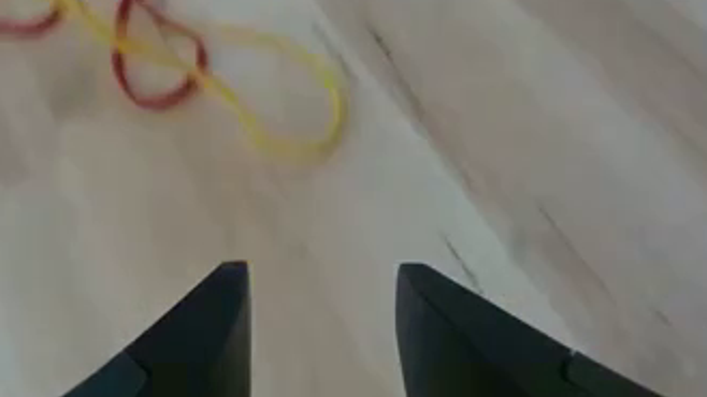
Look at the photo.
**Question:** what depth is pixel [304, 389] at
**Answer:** Approx. 170 mm.

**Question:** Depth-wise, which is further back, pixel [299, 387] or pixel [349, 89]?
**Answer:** Pixel [349, 89].

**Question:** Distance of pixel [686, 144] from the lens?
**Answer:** Approx. 175 mm.

